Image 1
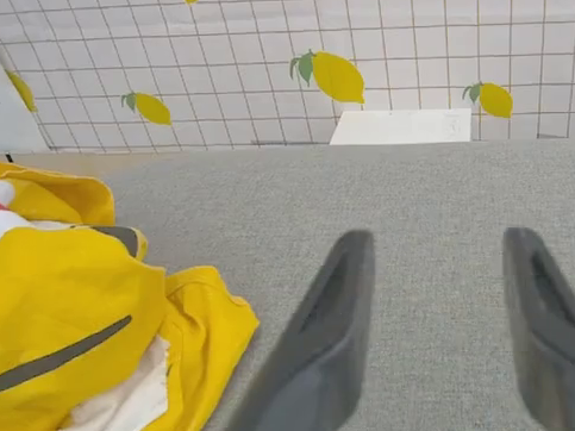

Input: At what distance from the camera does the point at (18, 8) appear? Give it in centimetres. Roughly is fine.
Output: 103
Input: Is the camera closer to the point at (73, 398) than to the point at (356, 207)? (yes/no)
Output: Yes
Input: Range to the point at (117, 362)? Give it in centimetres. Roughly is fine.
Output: 26
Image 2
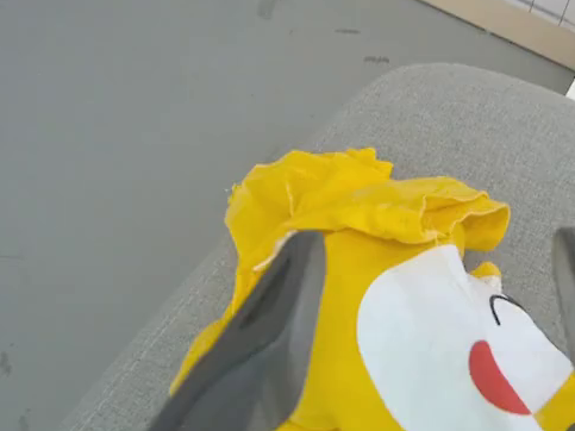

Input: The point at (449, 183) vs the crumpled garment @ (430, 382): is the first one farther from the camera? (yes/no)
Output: Yes
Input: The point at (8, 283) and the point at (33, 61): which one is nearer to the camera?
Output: point at (8, 283)
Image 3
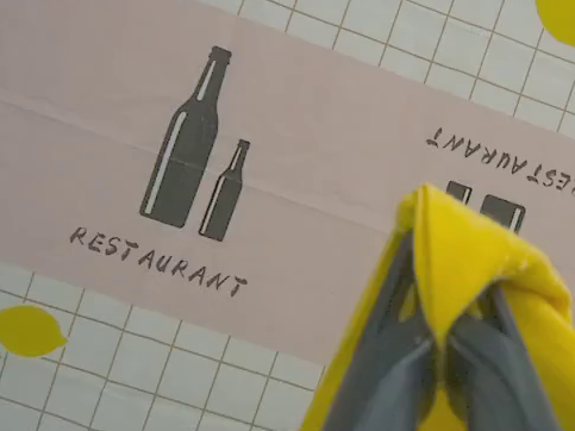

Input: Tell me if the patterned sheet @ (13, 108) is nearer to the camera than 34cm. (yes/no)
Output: No
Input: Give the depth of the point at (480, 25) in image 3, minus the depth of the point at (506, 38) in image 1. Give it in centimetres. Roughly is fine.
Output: -24
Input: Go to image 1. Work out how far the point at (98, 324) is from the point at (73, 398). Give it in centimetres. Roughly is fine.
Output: 3
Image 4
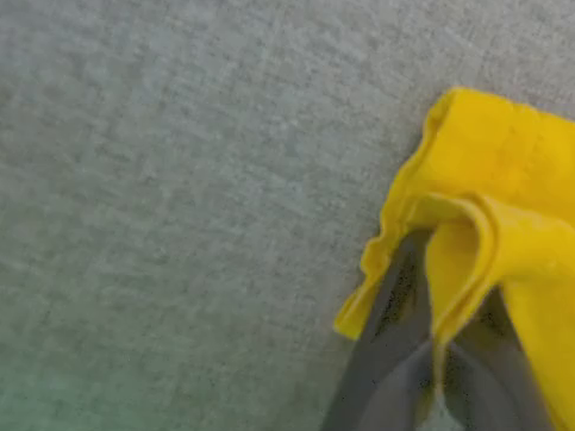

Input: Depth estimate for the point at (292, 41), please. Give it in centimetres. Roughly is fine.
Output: 8
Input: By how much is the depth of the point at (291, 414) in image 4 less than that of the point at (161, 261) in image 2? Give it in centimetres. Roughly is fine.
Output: 63
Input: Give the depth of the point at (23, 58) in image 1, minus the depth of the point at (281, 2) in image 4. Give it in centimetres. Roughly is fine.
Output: 101
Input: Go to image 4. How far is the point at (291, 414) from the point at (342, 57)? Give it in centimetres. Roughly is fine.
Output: 5
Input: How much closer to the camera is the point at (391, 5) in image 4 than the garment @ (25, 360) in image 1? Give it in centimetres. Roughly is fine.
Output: 15
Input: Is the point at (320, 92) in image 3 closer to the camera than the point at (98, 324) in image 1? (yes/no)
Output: No
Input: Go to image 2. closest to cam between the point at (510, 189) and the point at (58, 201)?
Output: point at (510, 189)
